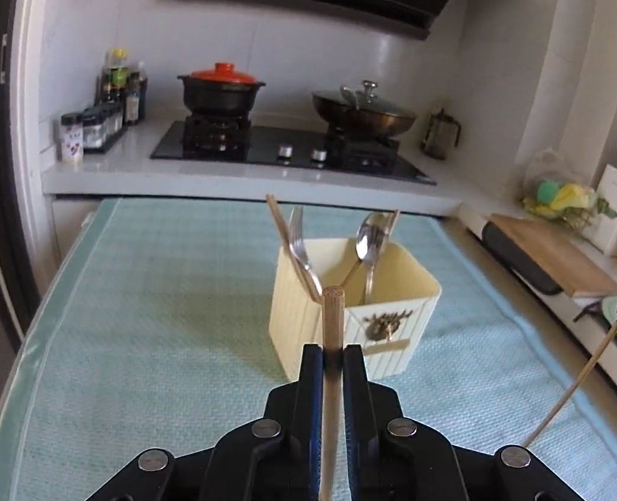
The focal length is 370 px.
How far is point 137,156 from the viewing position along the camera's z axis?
77.6 centimetres

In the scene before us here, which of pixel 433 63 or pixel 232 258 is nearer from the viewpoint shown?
pixel 232 258

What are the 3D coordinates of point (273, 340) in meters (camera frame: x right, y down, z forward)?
(-0.043, 0.109, 0.435)

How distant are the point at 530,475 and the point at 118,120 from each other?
43.59 inches

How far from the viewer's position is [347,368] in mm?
112

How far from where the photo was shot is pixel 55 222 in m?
0.701

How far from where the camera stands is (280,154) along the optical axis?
0.882m

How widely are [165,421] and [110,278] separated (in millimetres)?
259

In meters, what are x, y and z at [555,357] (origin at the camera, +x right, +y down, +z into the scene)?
(0.406, 0.175, 0.488)

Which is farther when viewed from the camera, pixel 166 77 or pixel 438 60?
pixel 438 60

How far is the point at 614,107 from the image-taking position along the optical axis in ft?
2.383

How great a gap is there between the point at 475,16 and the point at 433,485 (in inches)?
58.99

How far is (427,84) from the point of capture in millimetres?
1267

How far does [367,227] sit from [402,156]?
85.0cm

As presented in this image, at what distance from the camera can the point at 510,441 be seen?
1.133 ft

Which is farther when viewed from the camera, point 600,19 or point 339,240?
point 600,19

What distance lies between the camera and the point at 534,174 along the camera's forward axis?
3.051ft

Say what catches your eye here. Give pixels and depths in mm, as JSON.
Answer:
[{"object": "cream utensil holder", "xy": [392, 321], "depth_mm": 356}, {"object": "teal mat", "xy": [154, 344], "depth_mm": 398}, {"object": "wok", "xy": [365, 116], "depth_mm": 908}, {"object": "wooden chopstick", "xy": [332, 321], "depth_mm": 130}, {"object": "red-lidded pot", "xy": [220, 92], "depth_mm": 857}]
